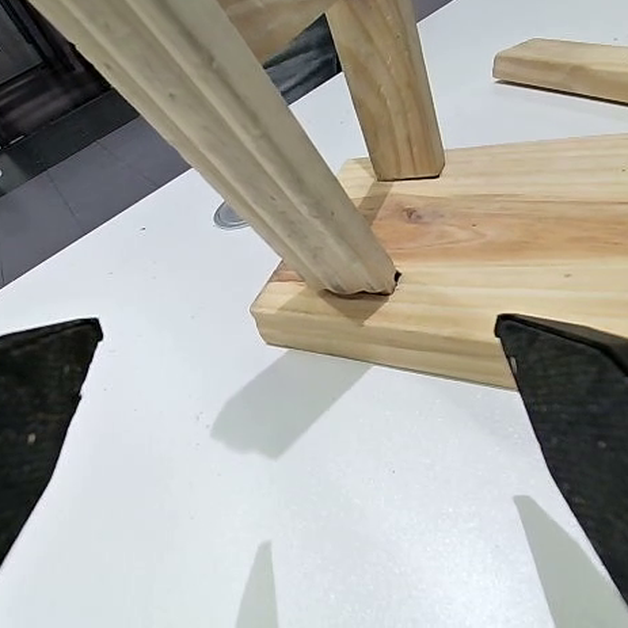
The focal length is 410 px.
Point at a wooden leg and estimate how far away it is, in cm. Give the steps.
Location: (373, 25)
Endpoints: (349, 87), (425, 71)
Span in pixels = sqrt((425 - 349)**2 + (87 - 71)**2) = 78 px
Physical span ~ 3.8 cm
Depth = focal length * physical span / span in pixels = 410 * 3.8 / 78 = 20.0 cm
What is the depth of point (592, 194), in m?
0.183
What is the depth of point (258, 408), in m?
0.196
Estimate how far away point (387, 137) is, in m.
0.224
